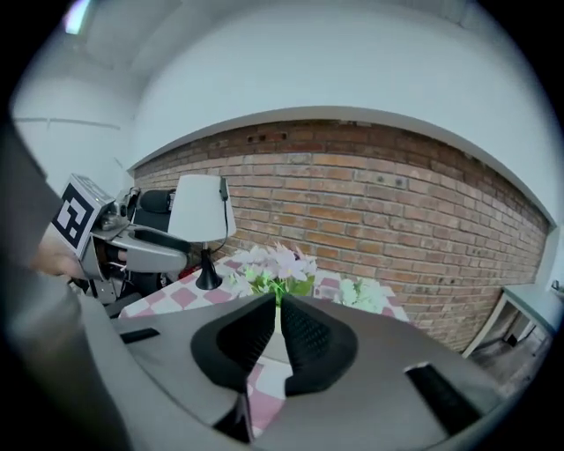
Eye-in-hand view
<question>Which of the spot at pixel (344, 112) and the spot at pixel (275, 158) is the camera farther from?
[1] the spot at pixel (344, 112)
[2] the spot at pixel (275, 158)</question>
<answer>2</answer>
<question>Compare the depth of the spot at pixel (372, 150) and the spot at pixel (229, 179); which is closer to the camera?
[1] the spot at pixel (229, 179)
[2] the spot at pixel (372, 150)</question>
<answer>2</answer>
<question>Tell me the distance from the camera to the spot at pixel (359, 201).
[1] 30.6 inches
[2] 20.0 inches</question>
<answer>2</answer>
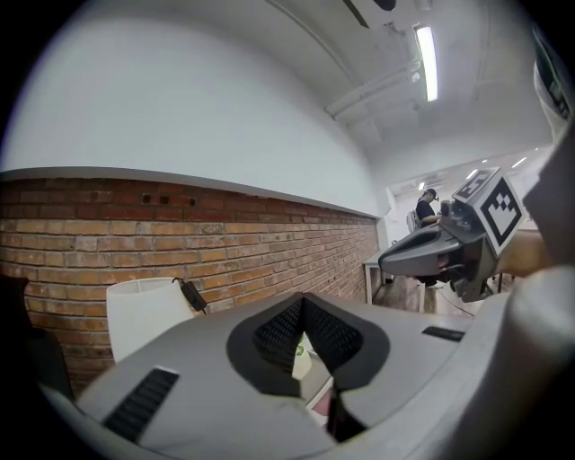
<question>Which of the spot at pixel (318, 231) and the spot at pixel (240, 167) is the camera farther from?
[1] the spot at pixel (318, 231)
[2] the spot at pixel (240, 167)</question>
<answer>1</answer>
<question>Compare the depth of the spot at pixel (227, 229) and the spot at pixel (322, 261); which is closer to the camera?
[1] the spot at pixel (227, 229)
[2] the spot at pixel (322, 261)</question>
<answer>1</answer>
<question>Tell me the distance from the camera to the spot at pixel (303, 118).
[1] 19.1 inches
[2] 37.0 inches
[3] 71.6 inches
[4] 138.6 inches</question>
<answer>2</answer>
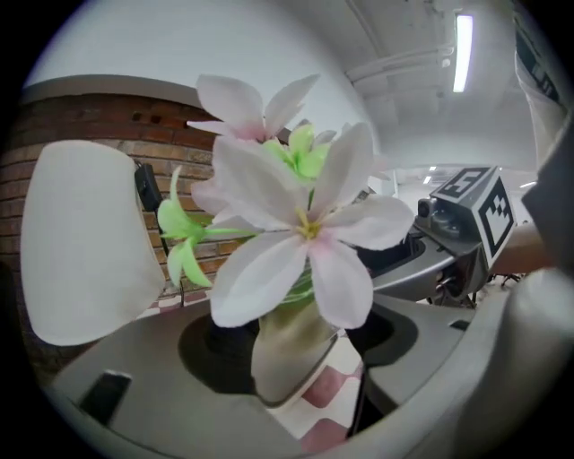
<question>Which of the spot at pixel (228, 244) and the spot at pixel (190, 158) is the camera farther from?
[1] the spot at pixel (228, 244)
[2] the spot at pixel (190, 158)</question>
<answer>1</answer>
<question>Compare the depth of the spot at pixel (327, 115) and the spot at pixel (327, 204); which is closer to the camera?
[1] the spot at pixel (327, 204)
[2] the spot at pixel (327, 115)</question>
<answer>1</answer>
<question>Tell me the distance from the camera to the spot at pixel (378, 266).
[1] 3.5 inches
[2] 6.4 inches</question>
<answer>2</answer>
